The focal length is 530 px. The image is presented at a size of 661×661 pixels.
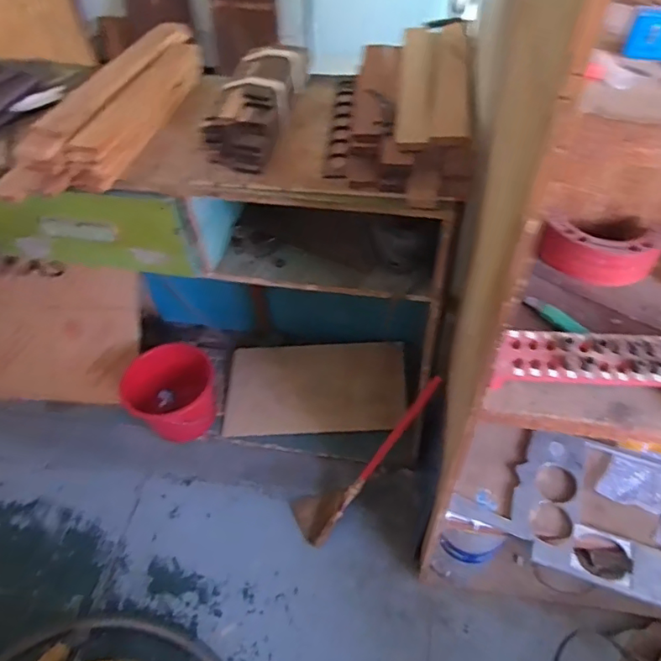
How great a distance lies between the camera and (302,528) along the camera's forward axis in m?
1.607

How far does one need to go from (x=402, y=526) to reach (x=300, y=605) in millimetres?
355

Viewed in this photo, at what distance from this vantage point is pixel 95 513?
5.618ft

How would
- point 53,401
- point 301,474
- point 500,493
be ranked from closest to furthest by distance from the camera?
point 500,493, point 301,474, point 53,401

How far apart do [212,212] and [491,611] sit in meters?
1.243

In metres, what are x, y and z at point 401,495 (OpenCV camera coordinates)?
(0.217, 0.490, 1.558)

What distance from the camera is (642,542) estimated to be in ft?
3.429

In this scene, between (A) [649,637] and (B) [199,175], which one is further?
(A) [649,637]

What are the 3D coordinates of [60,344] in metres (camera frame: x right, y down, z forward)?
(-0.918, 0.048, 1.909)

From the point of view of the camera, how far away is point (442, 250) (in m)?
1.033

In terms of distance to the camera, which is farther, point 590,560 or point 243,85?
point 590,560

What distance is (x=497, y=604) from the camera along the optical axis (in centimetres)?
140.4

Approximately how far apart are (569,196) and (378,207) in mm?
347

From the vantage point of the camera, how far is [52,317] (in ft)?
6.234

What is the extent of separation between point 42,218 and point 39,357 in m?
0.992

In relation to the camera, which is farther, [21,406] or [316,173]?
[21,406]

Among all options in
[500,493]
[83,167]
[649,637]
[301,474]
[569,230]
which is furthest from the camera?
[301,474]

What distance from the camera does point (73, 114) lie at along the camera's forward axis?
1049mm

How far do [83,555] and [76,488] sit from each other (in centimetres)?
22.2

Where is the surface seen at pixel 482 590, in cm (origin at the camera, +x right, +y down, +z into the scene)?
(42.1, 71.4, 142.1)

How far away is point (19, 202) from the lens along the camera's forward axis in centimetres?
104.2

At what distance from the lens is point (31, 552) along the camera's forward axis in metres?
1.655

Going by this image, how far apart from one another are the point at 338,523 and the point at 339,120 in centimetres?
112.8
